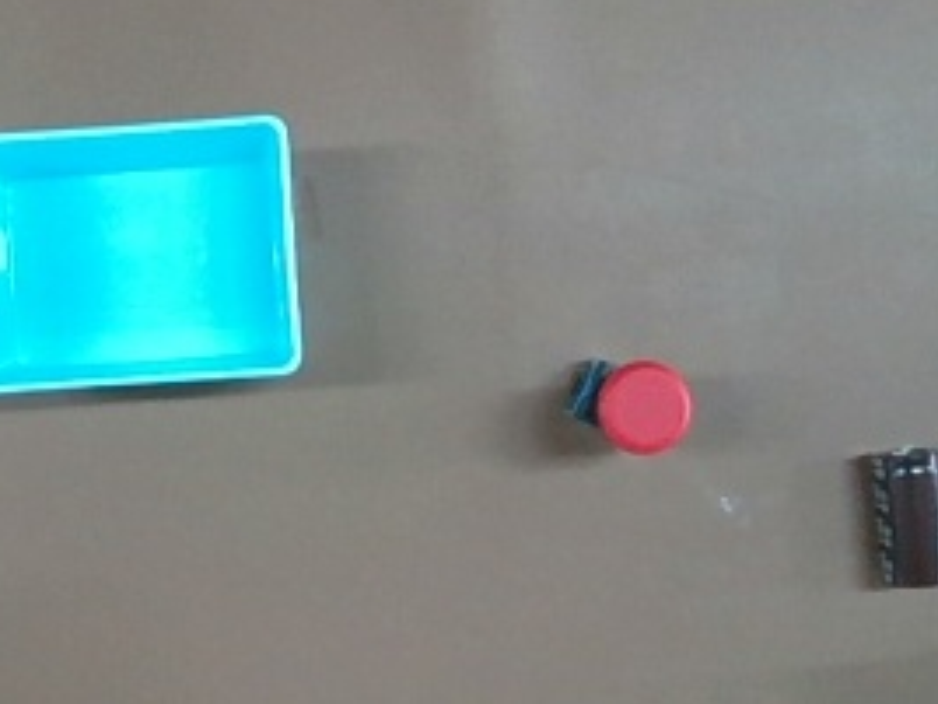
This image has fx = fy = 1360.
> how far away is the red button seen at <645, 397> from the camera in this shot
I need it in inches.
It's 22.0 inches away.
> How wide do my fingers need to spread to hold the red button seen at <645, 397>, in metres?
Around 0.038 metres across.
